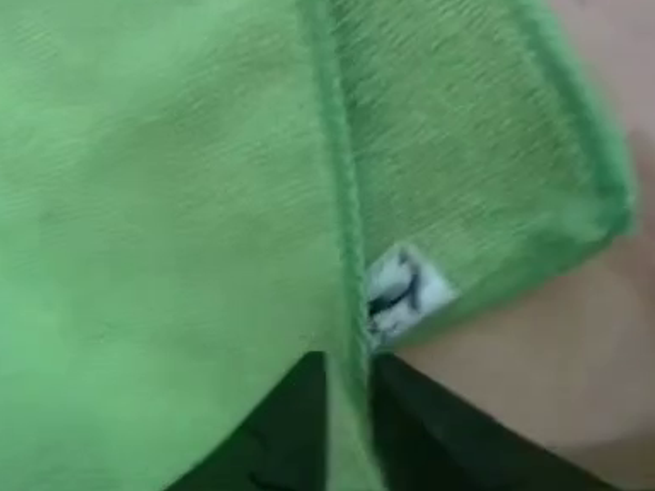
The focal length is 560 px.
Q: If this photo were flipped top to bottom, which half would the part of the green towel at (104, 166) appear in, right or left?
A: left
Q: Suppose the image is mirrored so that its left and right trade places. Is the green towel at (104, 166) then on the left or right side?
A: right
